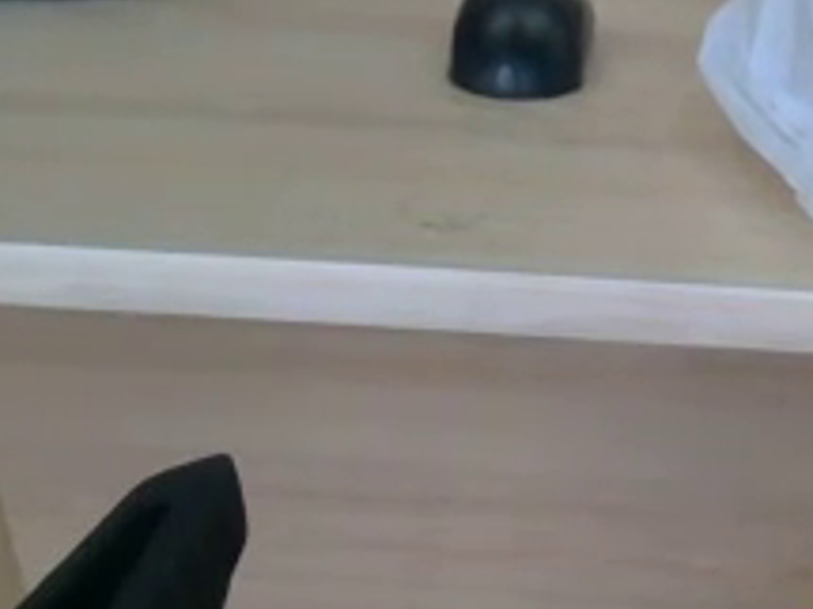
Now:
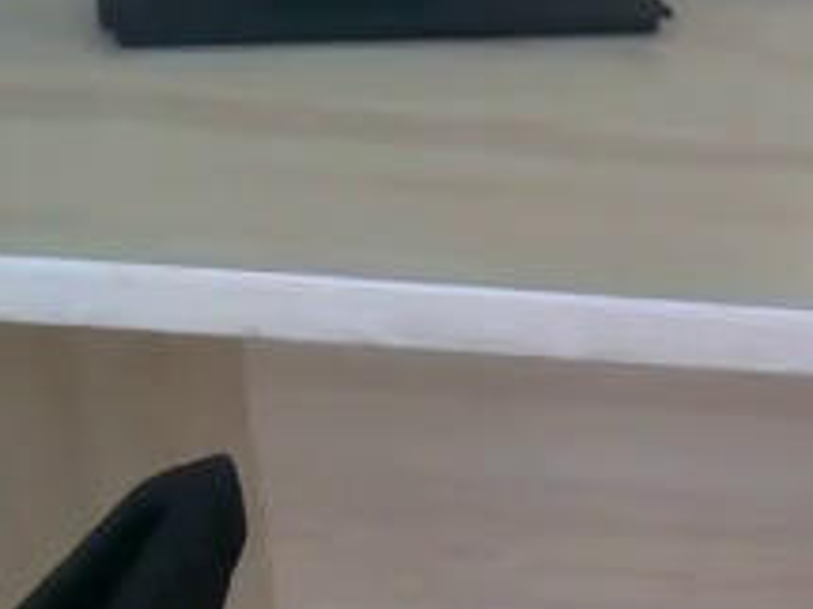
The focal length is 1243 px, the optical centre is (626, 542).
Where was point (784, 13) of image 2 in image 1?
out of view
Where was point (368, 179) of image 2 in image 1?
out of view
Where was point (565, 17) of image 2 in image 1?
out of view
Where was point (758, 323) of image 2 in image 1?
out of view
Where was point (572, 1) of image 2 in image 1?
out of view
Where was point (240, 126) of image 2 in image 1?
out of view
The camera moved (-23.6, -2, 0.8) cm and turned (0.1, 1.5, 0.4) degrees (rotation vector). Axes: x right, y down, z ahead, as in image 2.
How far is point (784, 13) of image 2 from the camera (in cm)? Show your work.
In image 1: out of view, so can't triangulate
Depth by eye ~ 55.5 cm
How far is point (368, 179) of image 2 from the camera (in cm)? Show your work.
In image 1: out of view, so can't triangulate
Depth by eye ~ 37.6 cm
